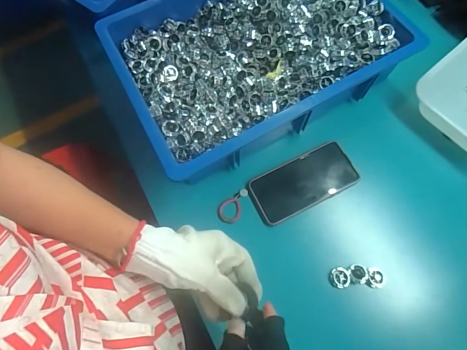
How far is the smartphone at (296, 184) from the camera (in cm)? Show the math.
Edge pixels: (255, 207), (349, 159)
True span across the view ≈ 16.9 cm
Apparent span = √((349 − 255)² + (207 − 159)²) = 106 px
Focal length ≈ 330 px
Distance = focal length × true span ÷ apparent span = 330 × 16.9 ÷ 106 = 52.6 cm
